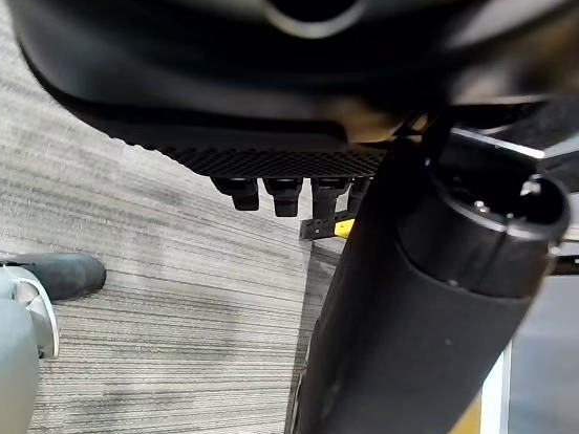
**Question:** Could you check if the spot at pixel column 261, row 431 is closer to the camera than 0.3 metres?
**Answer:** no

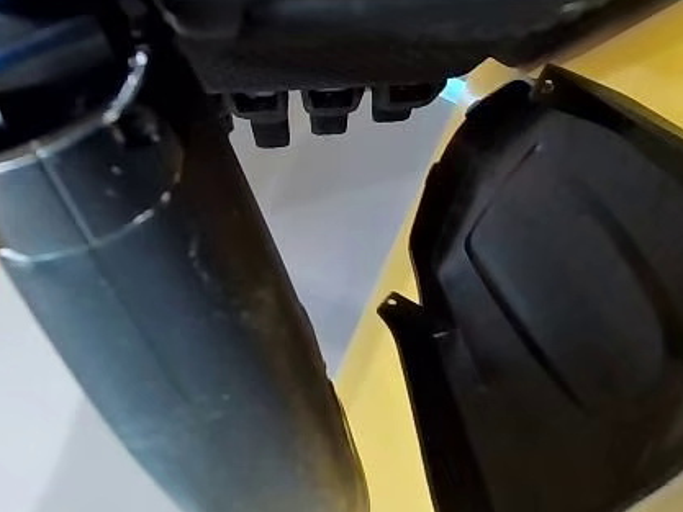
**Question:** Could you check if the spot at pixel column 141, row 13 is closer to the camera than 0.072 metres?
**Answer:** yes

